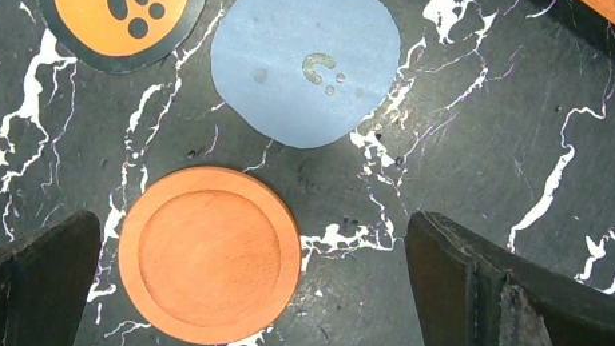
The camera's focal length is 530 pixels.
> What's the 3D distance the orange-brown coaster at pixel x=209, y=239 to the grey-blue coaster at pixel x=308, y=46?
Best guess: 10.5 centimeters.
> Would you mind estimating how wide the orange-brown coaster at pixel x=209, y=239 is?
Just about 8.8 centimeters.
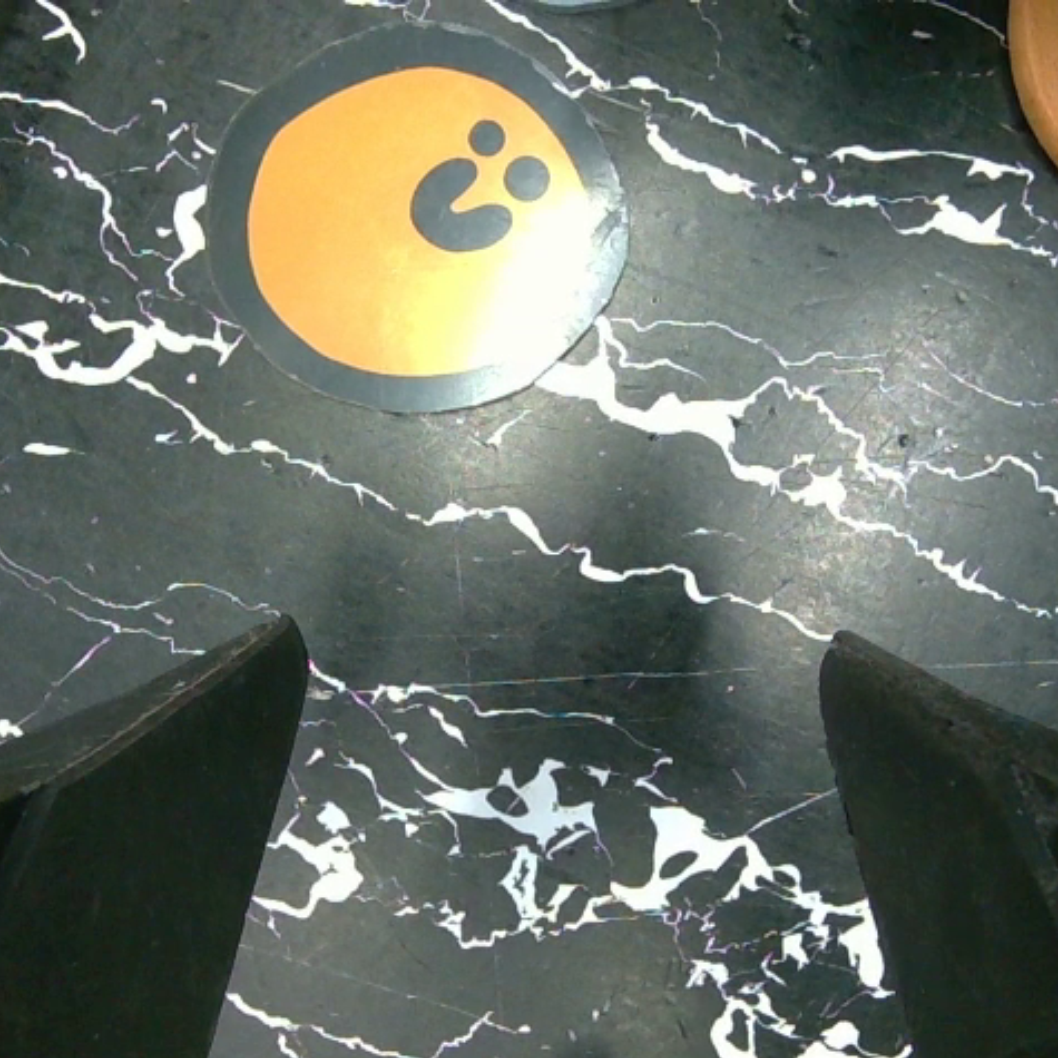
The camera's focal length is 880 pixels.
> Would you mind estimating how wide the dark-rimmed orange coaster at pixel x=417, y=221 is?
Just about 8.7 centimeters.
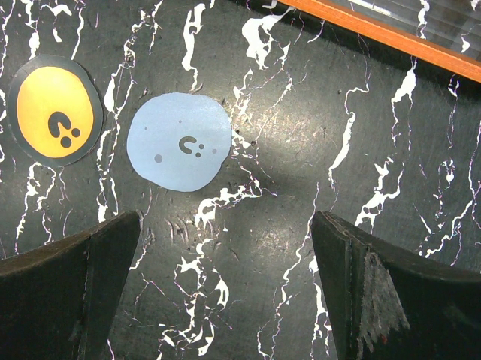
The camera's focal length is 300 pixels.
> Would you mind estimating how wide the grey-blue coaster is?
Just about 8.5 centimeters.
